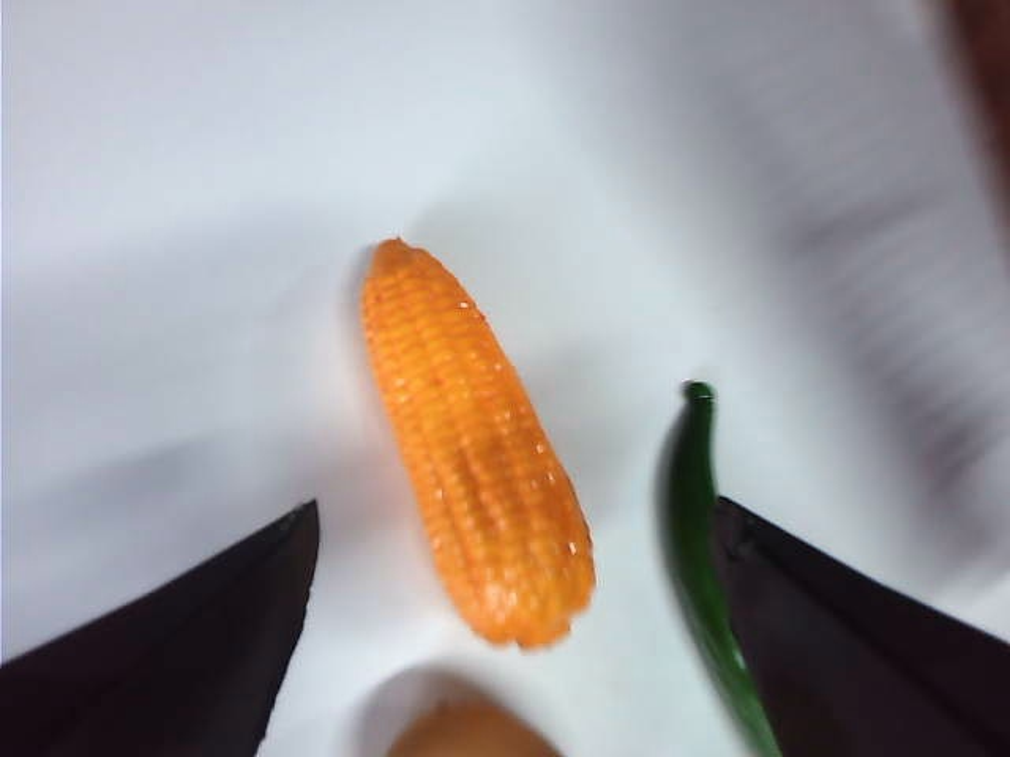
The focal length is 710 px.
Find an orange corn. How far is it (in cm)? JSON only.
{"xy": [507, 529], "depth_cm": 19.7}
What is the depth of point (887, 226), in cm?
34.6
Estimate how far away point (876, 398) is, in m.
0.319
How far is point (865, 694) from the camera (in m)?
0.086
